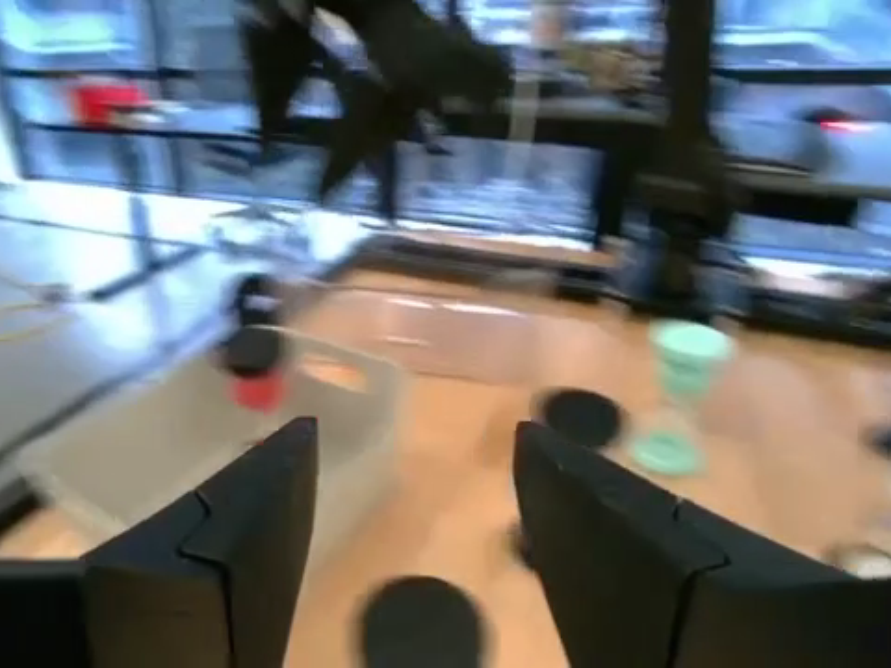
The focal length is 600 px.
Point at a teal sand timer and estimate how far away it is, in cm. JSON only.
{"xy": [693, 346], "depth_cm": 37.7}
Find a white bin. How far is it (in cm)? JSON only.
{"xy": [116, 464], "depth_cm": 36.7}
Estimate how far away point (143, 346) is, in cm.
244.3
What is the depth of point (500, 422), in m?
0.472
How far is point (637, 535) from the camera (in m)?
0.066
